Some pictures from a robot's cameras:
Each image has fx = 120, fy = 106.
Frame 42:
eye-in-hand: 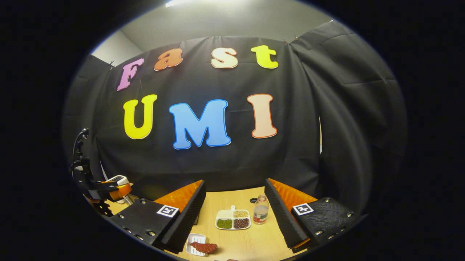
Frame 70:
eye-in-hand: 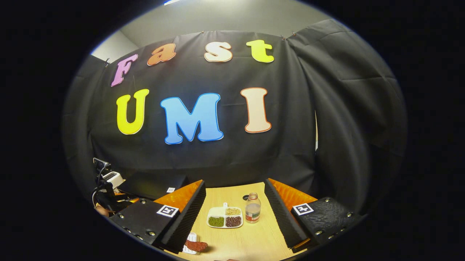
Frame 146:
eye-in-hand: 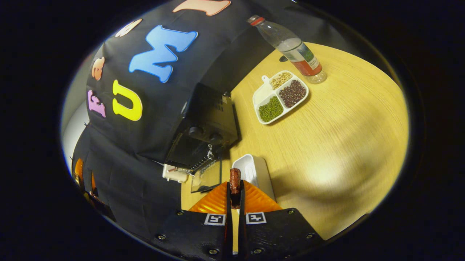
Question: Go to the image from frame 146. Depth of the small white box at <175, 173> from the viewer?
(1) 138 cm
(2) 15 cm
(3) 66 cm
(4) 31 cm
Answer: 3

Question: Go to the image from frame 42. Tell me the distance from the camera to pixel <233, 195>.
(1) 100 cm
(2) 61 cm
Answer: 2

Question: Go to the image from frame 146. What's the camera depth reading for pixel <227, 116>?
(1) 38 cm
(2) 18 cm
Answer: 1

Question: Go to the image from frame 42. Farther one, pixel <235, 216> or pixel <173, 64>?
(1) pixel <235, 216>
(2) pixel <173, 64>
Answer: 2

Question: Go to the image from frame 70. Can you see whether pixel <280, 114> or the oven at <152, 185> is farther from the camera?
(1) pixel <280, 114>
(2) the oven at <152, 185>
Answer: 1

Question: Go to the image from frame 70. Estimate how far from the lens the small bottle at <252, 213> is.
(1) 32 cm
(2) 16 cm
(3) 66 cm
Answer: 1

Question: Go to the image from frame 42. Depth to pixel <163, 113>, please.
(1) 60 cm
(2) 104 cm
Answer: 1

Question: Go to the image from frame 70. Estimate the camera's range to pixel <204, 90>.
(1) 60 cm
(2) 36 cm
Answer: 1

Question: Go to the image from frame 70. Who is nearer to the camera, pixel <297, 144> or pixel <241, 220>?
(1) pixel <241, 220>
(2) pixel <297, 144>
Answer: 1

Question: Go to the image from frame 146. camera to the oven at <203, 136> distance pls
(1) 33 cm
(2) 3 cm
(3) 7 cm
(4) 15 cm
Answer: 1

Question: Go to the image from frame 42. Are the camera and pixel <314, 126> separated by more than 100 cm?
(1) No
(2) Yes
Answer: 1

